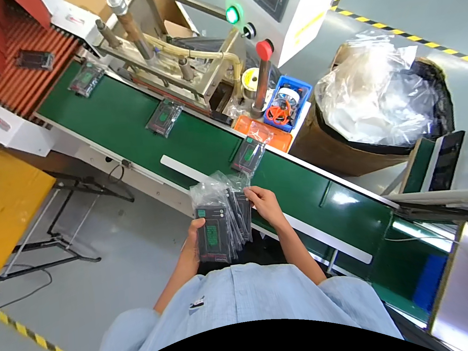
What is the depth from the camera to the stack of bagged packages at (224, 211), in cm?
52.0
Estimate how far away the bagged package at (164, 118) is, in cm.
80.0
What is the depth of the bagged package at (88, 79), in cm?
83.5
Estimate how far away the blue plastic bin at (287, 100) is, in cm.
83.1
